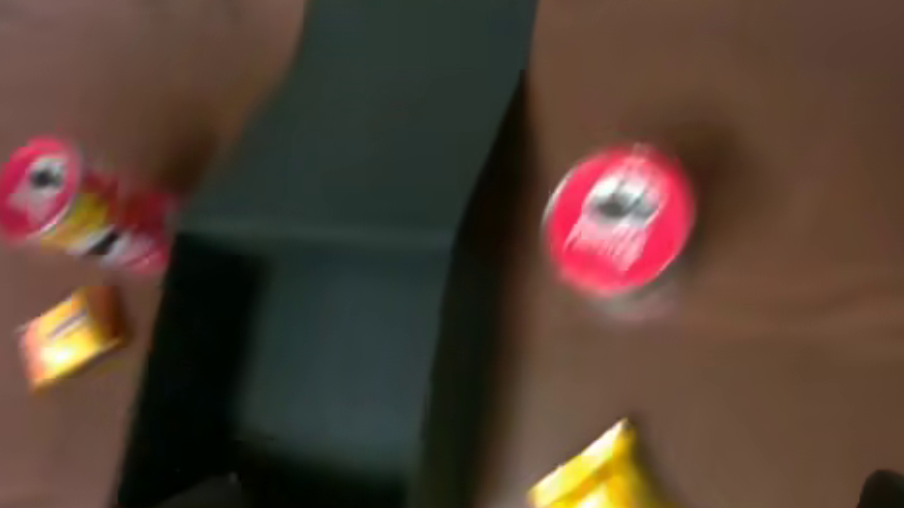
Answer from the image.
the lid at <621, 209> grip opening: 7.5cm.
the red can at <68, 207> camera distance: 40.6cm.
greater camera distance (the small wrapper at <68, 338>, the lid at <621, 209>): The small wrapper.
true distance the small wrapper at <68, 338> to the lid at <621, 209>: 43.2cm.
